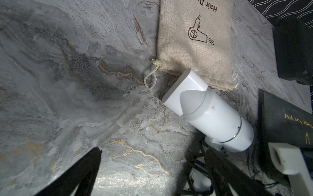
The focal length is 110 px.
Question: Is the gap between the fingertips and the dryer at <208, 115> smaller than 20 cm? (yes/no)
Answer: Yes.

